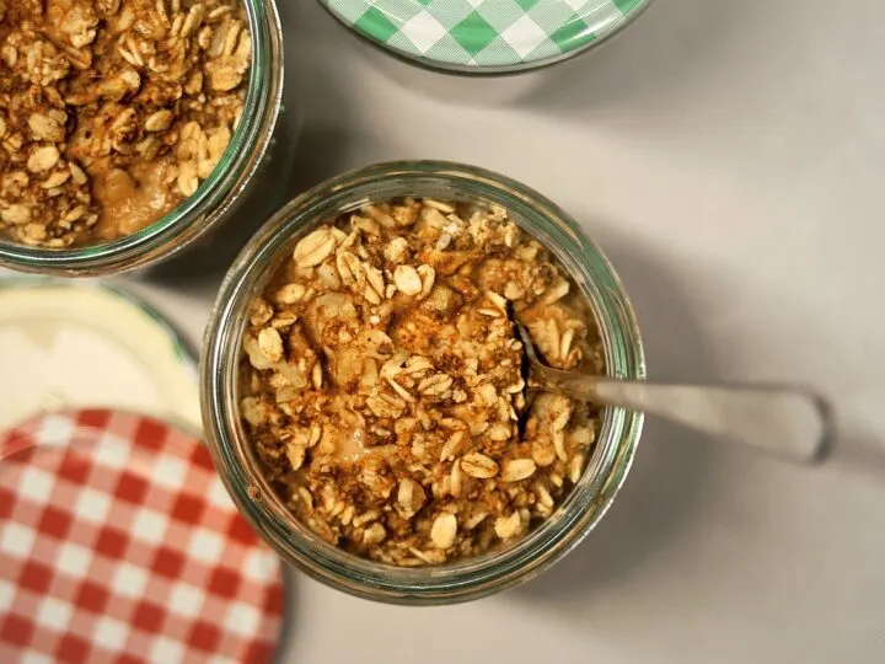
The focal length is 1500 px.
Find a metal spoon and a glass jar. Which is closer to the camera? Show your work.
Metal spoon: at (706, 407), depth ≈ 27.8 cm
Glass jar: at (241, 449), depth ≈ 34.7 cm
Comparison: 27.8 < 34.7
Closer: metal spoon
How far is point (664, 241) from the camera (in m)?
0.396
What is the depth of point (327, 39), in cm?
38.4
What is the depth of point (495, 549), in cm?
35.0
